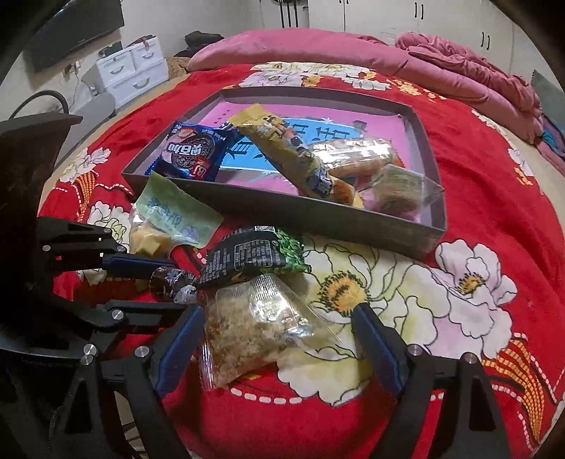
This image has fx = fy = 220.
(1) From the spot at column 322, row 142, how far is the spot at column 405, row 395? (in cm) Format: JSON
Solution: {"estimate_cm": 18.7}
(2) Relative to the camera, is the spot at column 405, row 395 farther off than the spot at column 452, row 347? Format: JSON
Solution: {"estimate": false}
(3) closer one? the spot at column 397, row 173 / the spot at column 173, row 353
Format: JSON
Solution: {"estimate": "spot at column 173, row 353"}
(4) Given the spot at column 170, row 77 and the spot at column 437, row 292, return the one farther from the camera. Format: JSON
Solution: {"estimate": "spot at column 170, row 77"}
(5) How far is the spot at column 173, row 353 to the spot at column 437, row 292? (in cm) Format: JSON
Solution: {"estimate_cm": 15.2}
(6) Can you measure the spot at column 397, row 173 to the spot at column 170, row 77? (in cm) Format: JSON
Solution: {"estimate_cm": 183.0}
